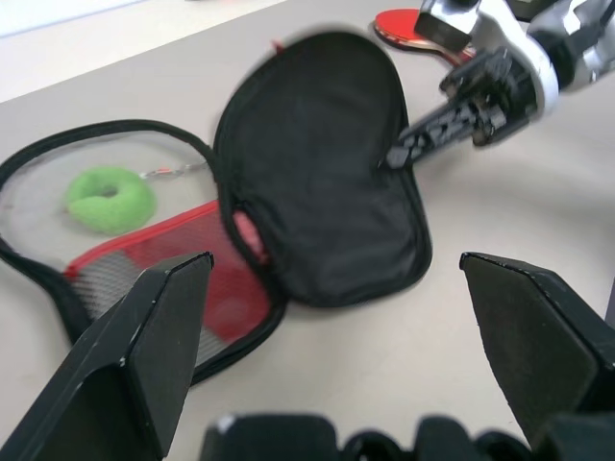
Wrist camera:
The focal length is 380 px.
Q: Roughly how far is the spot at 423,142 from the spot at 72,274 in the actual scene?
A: Around 25.6 cm, point to point.
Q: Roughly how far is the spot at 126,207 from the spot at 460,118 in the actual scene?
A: Around 24.9 cm, point to point.
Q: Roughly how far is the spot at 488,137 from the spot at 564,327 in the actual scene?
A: Around 23.0 cm, point to point.
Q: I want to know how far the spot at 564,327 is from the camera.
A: Roughly 6.5 cm.
